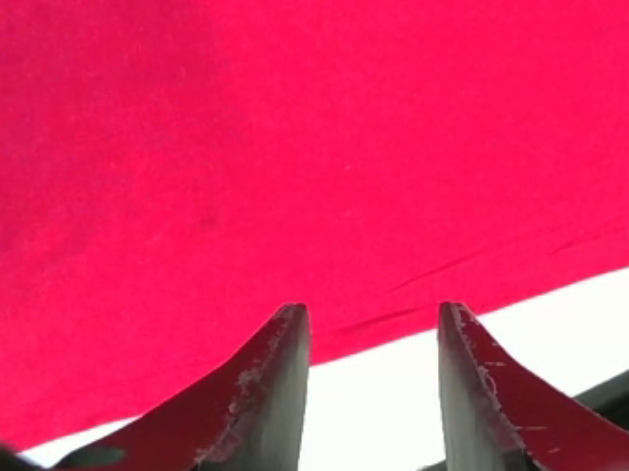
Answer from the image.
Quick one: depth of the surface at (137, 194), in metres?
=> 0.250 m
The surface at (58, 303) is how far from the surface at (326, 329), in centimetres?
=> 9.9 cm
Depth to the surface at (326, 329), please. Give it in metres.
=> 0.286 m
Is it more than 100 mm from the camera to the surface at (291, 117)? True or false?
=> True
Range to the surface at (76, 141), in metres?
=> 0.240 m
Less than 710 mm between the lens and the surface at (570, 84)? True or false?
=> True
